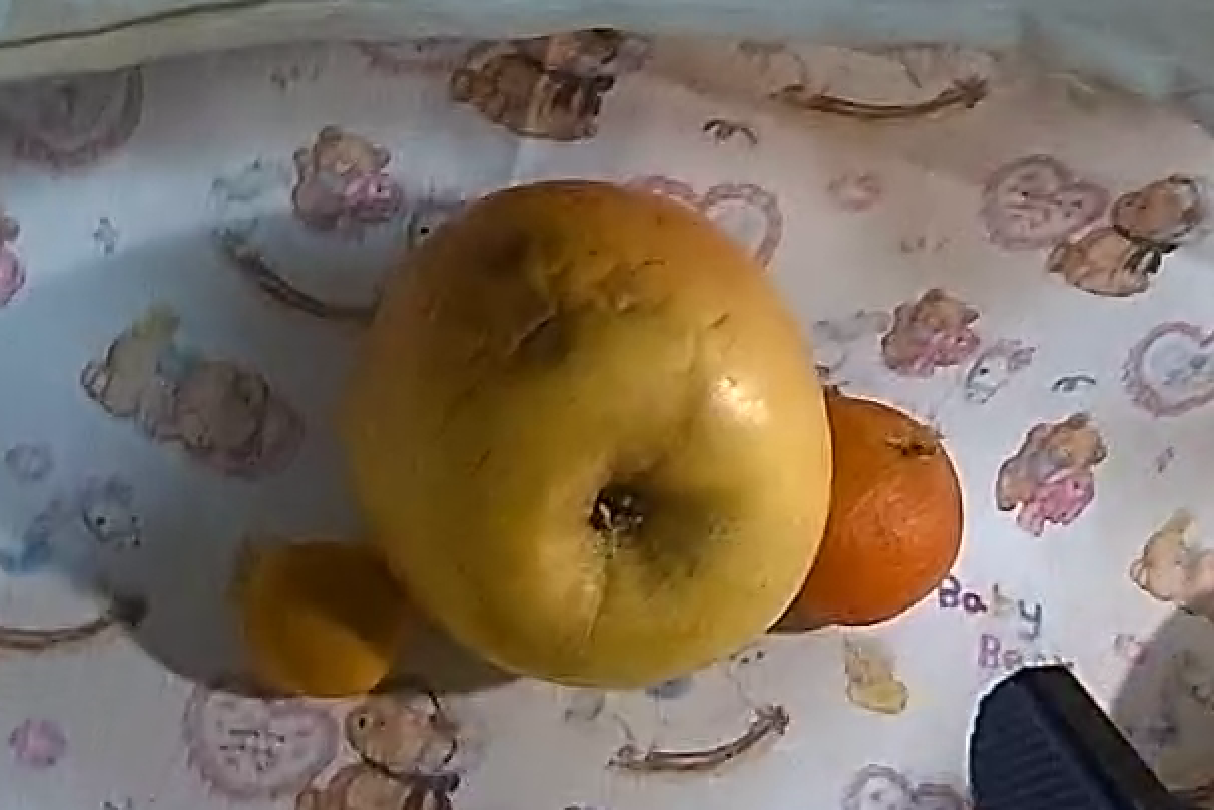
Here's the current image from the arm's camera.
How wide must the gripper open to fit around the big yellow apple? [centimetres] Number only. -> 7.9
what is distance between the small orange fruit @ (892, 544) and the big yellow apple @ (579, 416)
[centimetres] Number only. -> 9.1
